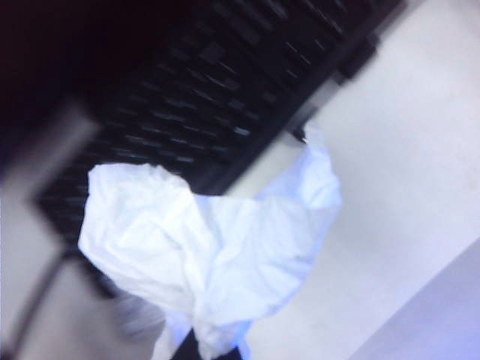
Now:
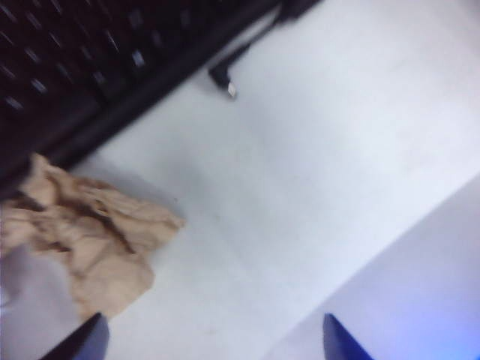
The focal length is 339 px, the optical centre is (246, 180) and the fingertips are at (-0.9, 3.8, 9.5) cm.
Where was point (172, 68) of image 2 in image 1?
[263, 133]
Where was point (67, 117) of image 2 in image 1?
[201, 176]
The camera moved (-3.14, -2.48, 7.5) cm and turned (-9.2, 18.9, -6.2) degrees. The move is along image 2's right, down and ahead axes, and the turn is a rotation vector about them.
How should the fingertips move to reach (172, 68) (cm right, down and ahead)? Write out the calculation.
Match in image 1: (263, 133)
Lens distortion: small
Without the rotation = (263, 133) rotated by (9.2, -18.9, 6.2) degrees = (156, 68)
Parallax in x = 156 - 172 = -16 px
Pixels from centre = 156 - 246 = -90 px
Depth = (focal length · move right - pixels from centre · move ahead) / parallax = (339 · (-3.14) - (-90) · 7.5) / (-16) = (-1064.46 - (-675)) / (-16) = -389.46 / (-16) = 24.3 cm
Right of the camera = (x - centre x) · depth / focal length = (172 - 246) · 24.3 / 339 = -5.3 cm
Down from the camera = (y - centre y) · depth / focal length = (68 - 180) · 24.3 / 339 = -8.0 cm
Offset = (right, down, depth) - fingertips = (-5.3, -8.0, 24.3) - (-0.9, 3.8, 9.5) = (-4.4, -11.8, 14.8) cm
If I closed now, would that point be between the fingertips? no
